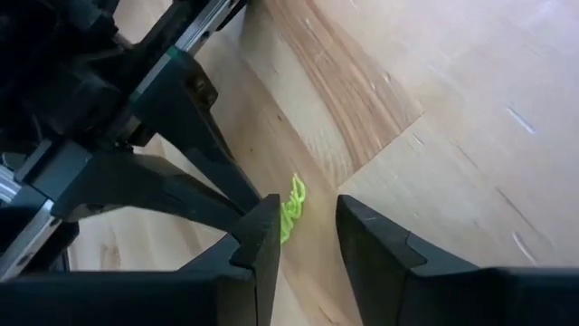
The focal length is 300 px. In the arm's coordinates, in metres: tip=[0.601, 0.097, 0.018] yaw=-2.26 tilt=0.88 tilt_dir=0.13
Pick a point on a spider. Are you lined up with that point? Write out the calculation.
Spider: at (293, 210)
Where the gripper would land if lowered vertically: (329, 213)
Error right in the image ≈ -0.017 m
Error up in the image ≈ 0.002 m
Image right, in the arm's axes = (cos(yaw), sin(yaw)) = (cos(-2.26), sin(-2.26)) = (-0.636, -0.772)
Image up, in the arm's axes = (-sin(yaw), cos(yaw)) = (0.772, -0.636)
Move = error right × image right + error up × image up = -0.017 × (-0.636, -0.772) + 0.002 × (0.772, -0.636) = (0.012, 0.012) m
Target = tip + move = (0.601, 0.097) + (0.012, 0.012) = (0.613, 0.109) m
Distance to move = √(0.012² + 0.012²) = 0.017 m
Lined up (within 0.02 m)? 0.017 < 0.02, so yes
